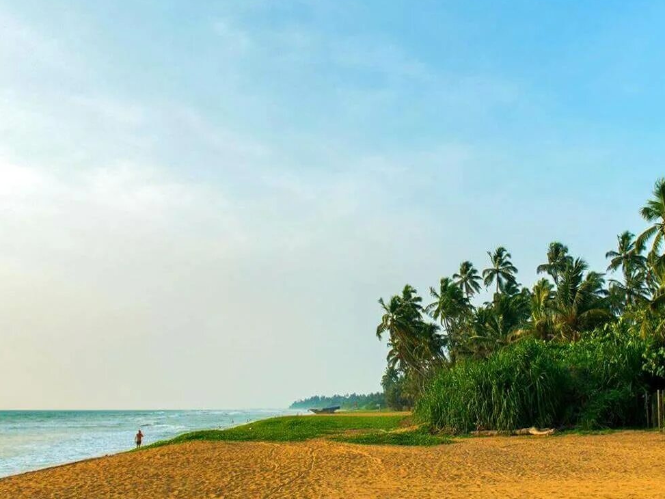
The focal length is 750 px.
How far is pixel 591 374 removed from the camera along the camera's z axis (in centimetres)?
2931

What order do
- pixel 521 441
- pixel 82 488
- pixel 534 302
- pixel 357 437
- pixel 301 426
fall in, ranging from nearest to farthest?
pixel 82 488
pixel 521 441
pixel 357 437
pixel 301 426
pixel 534 302

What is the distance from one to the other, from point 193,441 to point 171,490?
16973 mm

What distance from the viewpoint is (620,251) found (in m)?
54.6

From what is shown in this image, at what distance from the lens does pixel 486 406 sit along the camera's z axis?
97.1ft

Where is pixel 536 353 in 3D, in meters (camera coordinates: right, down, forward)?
(8.72, 4.41, 31.14)

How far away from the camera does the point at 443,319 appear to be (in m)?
64.6

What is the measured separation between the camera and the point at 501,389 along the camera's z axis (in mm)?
29183

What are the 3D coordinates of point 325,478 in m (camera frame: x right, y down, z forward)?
(-0.09, 5.18, 17.34)

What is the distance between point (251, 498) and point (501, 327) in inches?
1737

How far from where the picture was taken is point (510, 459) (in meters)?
19.7

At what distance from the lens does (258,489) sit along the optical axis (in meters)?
15.7

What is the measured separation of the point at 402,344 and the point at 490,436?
32.0m

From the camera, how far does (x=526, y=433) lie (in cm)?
2781

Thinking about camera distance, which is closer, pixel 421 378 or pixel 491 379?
pixel 491 379

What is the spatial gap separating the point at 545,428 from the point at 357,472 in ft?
40.3

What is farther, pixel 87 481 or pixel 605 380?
pixel 605 380

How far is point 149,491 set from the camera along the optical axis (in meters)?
15.9

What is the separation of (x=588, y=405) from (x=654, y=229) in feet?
32.6

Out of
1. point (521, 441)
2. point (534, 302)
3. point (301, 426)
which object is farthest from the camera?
point (534, 302)

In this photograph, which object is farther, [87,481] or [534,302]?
[534,302]

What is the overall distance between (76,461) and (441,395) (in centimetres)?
1419

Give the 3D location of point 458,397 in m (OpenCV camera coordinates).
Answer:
(5.27, 6.07, 30.53)
